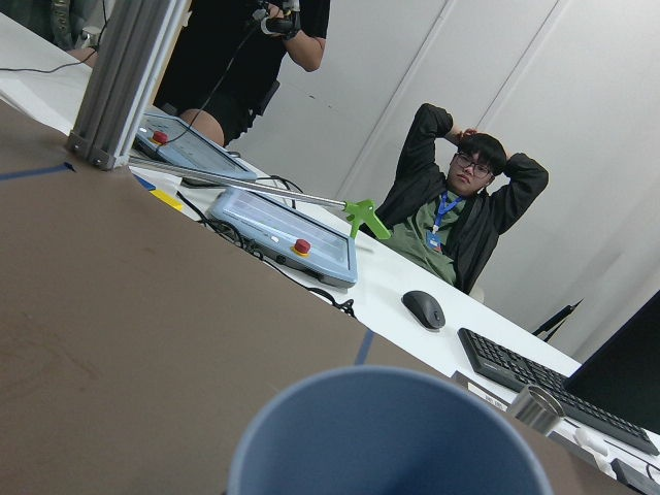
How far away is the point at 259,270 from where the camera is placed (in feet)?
1.884

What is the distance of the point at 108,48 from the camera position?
53.6 cm

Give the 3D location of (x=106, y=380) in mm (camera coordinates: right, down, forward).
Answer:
(-154, 92, 327)

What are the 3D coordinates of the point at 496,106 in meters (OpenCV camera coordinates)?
(0.781, -0.658, 2.253)

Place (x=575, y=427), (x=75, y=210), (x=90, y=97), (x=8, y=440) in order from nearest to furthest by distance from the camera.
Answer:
1. (x=8, y=440)
2. (x=75, y=210)
3. (x=90, y=97)
4. (x=575, y=427)

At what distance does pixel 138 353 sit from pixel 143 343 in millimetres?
12

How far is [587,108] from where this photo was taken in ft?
7.151

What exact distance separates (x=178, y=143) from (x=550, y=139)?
1.841 metres

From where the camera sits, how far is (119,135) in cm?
56.3

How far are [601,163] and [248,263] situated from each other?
2178 mm

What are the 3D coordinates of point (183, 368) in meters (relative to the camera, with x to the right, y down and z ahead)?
(-0.116, 0.096, 0.373)

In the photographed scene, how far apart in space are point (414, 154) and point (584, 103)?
917 millimetres

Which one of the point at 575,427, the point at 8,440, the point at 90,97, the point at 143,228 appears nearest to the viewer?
the point at 8,440

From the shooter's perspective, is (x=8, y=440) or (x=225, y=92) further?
(x=225, y=92)

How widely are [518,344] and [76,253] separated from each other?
99.2cm

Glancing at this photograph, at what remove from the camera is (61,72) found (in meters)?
1.139

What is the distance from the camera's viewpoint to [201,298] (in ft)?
1.525

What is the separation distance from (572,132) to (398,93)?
2.732 ft

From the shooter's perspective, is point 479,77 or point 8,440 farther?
point 479,77

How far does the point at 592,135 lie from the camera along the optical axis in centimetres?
220.2

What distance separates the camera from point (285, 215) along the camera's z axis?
39.27 inches

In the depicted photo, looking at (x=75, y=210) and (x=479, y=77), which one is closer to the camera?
(x=75, y=210)

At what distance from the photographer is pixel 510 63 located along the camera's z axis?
86.54 inches
